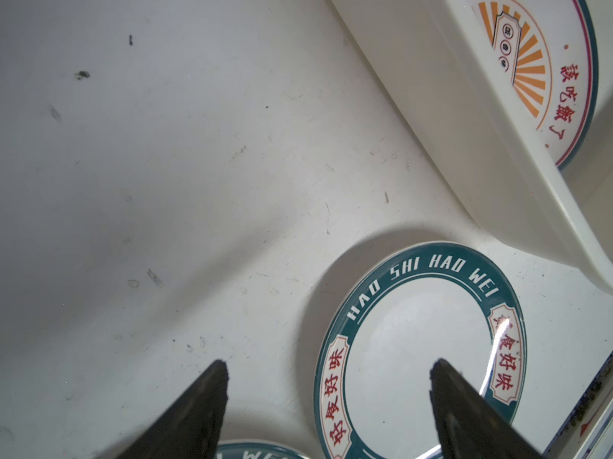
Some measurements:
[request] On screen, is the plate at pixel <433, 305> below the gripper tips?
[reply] No
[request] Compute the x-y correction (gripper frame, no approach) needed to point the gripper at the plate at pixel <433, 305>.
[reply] Right by 8.6 cm, down by 5.9 cm
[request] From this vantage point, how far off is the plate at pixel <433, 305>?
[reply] Around 20.7 cm
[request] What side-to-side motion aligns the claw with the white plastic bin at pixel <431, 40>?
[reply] Right by 4.7 cm
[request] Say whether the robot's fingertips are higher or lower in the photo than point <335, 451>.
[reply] Higher
